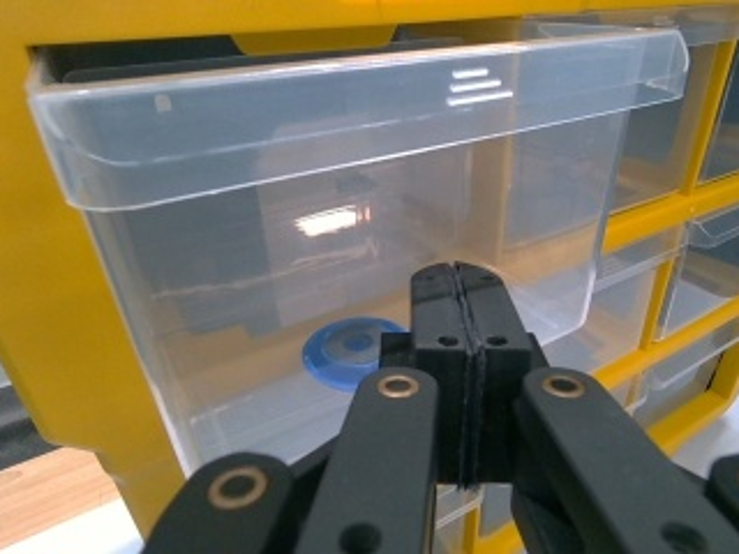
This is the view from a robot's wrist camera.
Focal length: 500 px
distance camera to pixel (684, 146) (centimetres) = 21.7
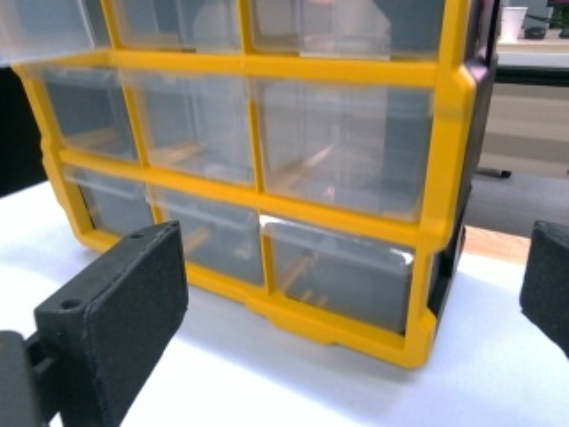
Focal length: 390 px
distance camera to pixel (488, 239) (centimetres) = 45.6
